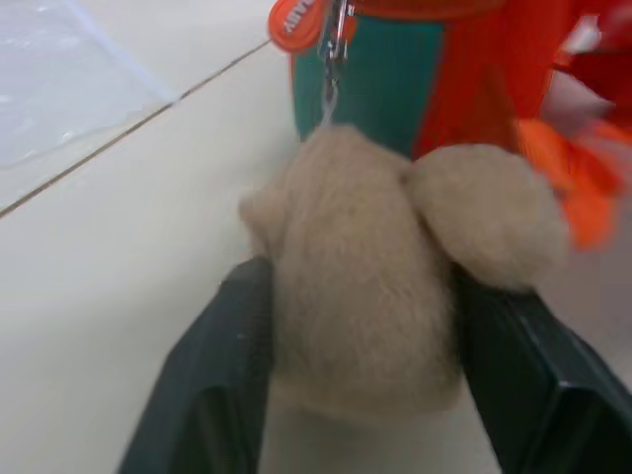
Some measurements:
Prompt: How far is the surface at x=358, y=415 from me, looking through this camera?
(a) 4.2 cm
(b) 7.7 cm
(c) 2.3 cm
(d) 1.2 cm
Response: b

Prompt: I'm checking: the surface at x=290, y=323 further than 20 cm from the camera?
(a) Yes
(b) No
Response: b

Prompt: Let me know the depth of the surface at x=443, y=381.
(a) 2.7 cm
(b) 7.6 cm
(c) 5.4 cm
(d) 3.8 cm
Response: b

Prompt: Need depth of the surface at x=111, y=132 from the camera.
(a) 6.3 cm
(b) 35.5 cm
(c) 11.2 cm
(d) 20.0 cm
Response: d

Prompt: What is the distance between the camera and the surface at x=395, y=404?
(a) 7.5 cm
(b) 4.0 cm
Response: a

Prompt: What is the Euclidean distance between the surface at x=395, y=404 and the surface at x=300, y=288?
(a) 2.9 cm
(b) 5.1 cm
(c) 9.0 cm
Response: a

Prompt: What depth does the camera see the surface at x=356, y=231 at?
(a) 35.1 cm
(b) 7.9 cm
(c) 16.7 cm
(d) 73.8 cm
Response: b

